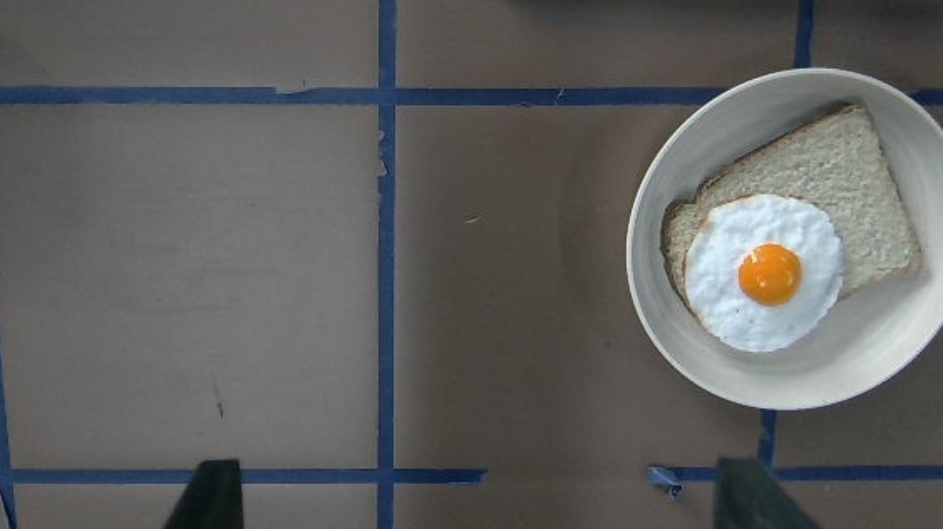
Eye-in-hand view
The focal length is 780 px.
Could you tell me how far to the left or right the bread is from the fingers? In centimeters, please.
22.3 cm to the right or so.

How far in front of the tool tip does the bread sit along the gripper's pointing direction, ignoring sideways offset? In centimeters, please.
29.0 cm along the approach axis.

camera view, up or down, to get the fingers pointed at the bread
It's up.

